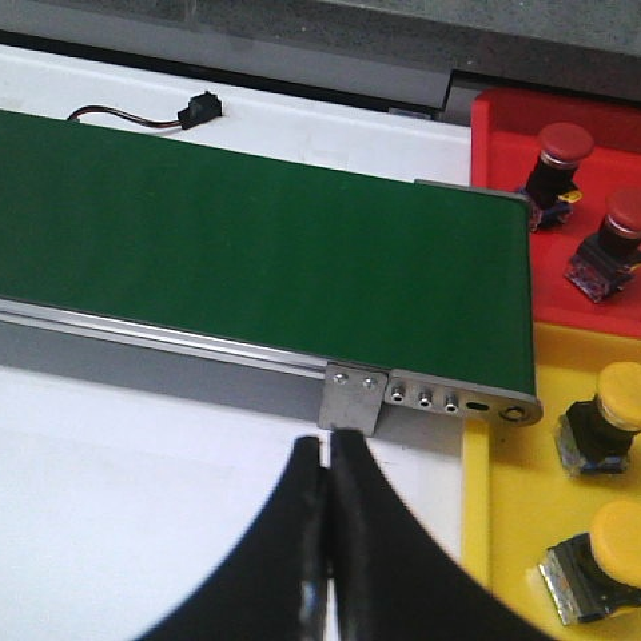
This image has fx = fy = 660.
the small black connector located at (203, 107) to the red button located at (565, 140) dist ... 293 mm.
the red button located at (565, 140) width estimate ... 36 mm.
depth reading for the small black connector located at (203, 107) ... 560 mm.
